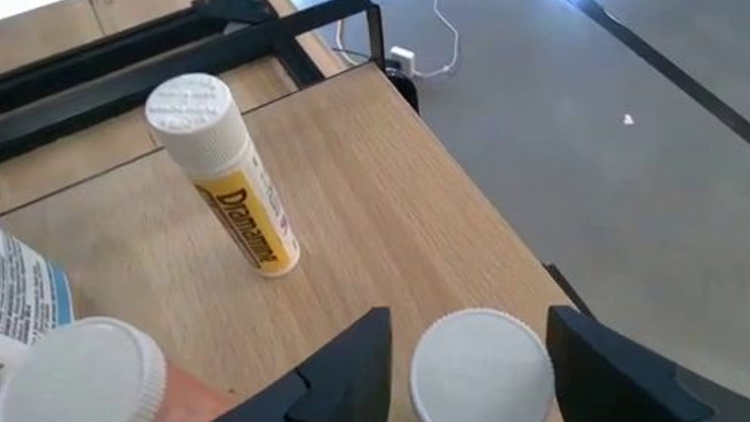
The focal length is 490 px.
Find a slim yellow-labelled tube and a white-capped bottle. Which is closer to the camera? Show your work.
Slim yellow-labelled tube: pixel (227, 174), depth ≈ 11.4 cm
White-capped bottle: pixel (477, 383), depth ≈ 8.6 cm
Depths: 8.6 < 11.4
Closer: white-capped bottle
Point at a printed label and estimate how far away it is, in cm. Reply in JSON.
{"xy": [8, 284], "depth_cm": 13.0}
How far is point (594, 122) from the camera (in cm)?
148.9
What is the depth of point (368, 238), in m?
0.166
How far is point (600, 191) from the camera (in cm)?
136.5
